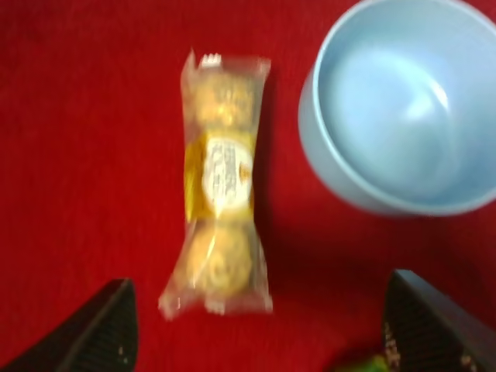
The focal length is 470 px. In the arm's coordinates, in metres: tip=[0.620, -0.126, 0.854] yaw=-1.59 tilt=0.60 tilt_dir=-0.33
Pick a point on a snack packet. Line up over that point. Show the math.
Snack packet: at (219, 274)
Spot straight below the gripper: (216, 287)
Offset right in the image ≈ 0.001 m
Offset up in the image ≈ 0.006 m
Image right, in the arm's axes = (cos(yaw), sin(yaw)) = (cos(-1.59), sin(-1.59)) = (-0.019, -1.000)
Image up, in the arm's axes = (-sin(yaw), cos(yaw)) = (1.000, -0.019)
Move = offset right × image right + offset up × image up = 0.001 × (-0.019, -1.000) + 0.006 × (1.000, -0.019) = (0.006, -0.001) m
New position = tip + move = (0.620, -0.126) + (0.006, -0.001) = (0.626, -0.127) m
Distance to move = √(0.006² + (-0.001)²) = 0.006 m
Already lined up (within 0.02 m)? 0.006 < 0.02, so yes
